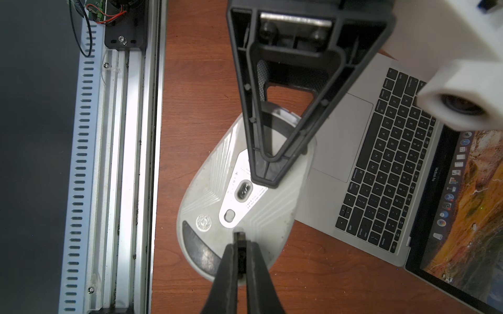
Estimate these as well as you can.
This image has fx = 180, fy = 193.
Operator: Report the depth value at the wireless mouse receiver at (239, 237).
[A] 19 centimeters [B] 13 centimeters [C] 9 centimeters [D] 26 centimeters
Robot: C
